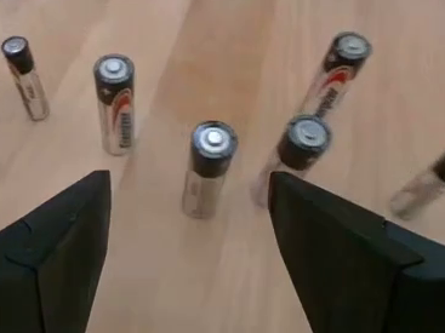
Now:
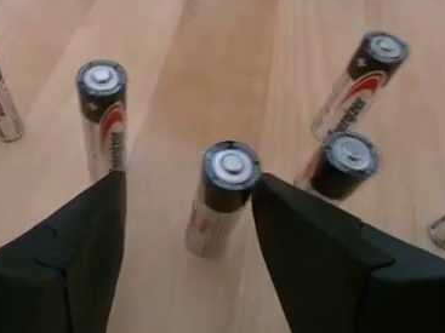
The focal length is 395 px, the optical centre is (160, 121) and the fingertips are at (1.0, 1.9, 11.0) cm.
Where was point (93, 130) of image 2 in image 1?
[106, 111]
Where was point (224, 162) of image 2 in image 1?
[208, 137]
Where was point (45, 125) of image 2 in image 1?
[67, 106]
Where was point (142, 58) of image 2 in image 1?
[151, 50]
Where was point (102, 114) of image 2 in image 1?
[113, 98]
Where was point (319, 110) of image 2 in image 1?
[304, 97]
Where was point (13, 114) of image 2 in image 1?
[42, 96]
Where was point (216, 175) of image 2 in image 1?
[201, 147]
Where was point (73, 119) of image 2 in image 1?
[90, 101]
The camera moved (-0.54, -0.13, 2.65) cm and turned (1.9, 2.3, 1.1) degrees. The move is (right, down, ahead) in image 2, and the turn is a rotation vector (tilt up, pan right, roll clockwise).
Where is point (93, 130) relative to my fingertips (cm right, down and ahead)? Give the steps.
Same point in image 1: (106, 111)
Lens distortion: small
Corrected for the turn = (106, 111) rotated by (-1.9, -2.3, -1.1) degrees = (90, 125)
Shift in y = 125 - 130 = -5 px, too small to triangulate
Estimated depth ≈ 11.7 cm
Right of the camera = (x - centre x) × depth / focal length = (93 - 160) × 11.7 / 395 = -2.0 cm
Down from the camera = (y - centre y) × depth / focal length = (130 - 121) × 11.7 / 395 = 0.3 cm
From the fingertips = (right, down, depth) - fingertips = (-2.0, 0.3, 11.7) - (1.0, 1.9, 11.0) = (-3.0, -1.6, 0.7) cm
Would the fingertips close on that exact spot? maybe
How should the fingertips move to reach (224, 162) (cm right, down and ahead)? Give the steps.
Same point in image 1: (208, 137)
Lens distortion: small
Corrected for the turn = (208, 137) rotated by (-1.9, -2.3, -1.1) degrees = (192, 149)
Shift in x = 192 - 224 = -32 px
Pixels from centre = 192 - 160 = 32 px
Depth = (focal length × move right - pixels from centre × move ahead) / shift = (395 × (-0.54) - 32 × 2.65) / (-32) = (-213.3 - 84.8) / (-32) = -298.1 / (-32) = 9.3 cm
Right of the camera = (x - centre x) × depth / focal length = (224 - 160) × 9.3 / 395 = 1.5 cm
Down from the camera = (y - centre y) × depth / focal length = (162 - 121) × 9.3 / 395 = 1.0 cm
From the fingertips = (right, down, depth) - fingertips = (1.5, 1.0, 9.3) - (1.0, 1.9, 11.0) = (0.5, -0.9, -1.7) cm
Would the fingertips close on that exact spot? maybe
